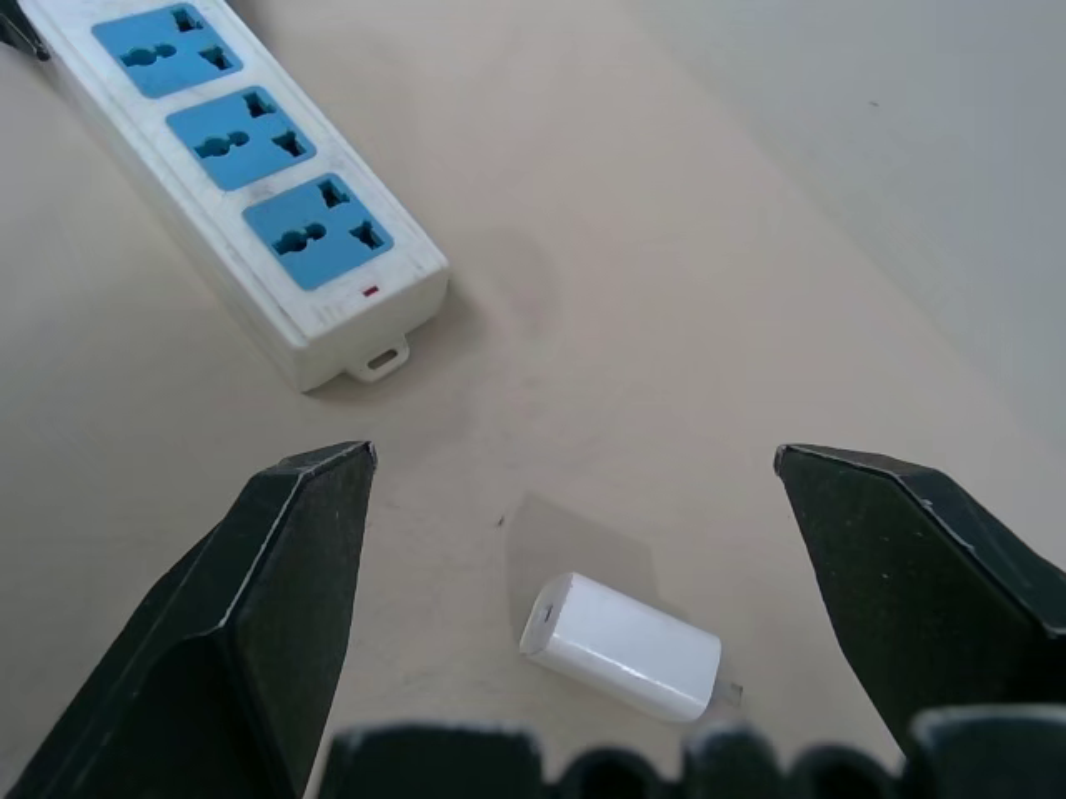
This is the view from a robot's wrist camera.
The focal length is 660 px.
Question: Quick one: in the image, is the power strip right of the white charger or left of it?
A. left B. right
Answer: A

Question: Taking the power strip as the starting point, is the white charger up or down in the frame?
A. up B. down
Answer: B

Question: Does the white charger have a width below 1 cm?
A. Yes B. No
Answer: B

